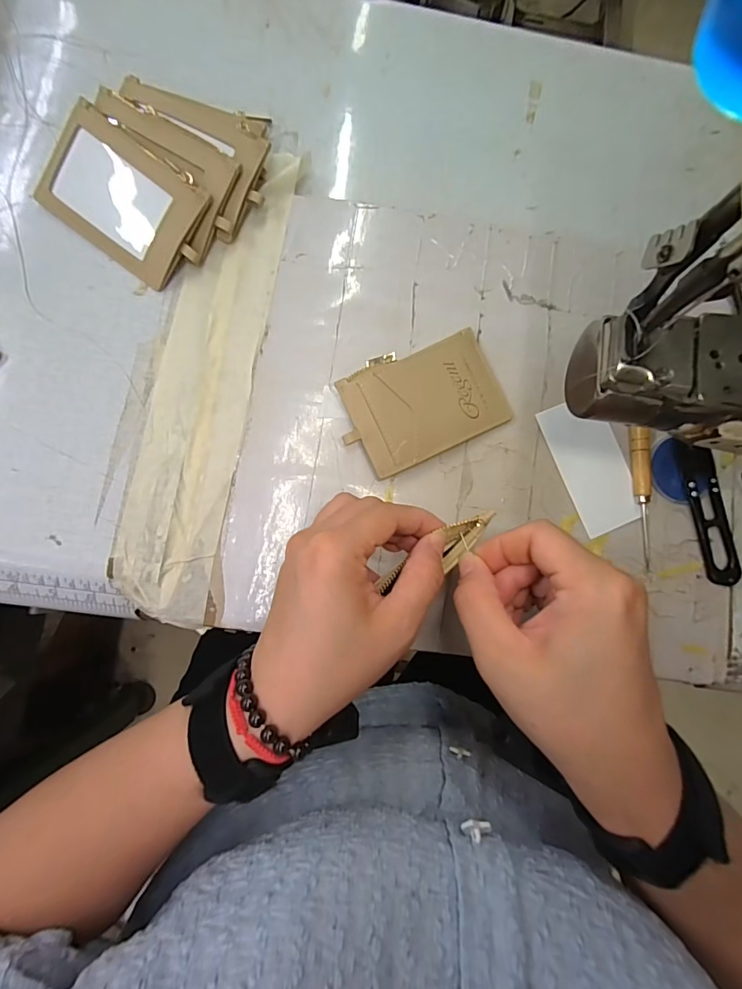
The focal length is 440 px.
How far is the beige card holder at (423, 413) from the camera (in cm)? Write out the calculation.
Edge pixels: (344, 442), (493, 371)
Real size: about 11.5 cm
Size in pixels = sqrt((493 - 344)^2 + (442 - 371)^2) = 165 px
Distance = focal length * real size / size in pixels = 440 * 11.5 / 165 = 30.7 cm
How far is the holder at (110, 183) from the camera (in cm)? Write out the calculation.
Edge pixels: (54, 147), (182, 244)
Real size: about 11.2 cm
Size in pixels = sqrt((182 - 54)^2 + (244 - 147)^2) = 161 px
Distance = focal length * real size / size in pixels = 440 * 11.2 / 161 = 30.6 cm
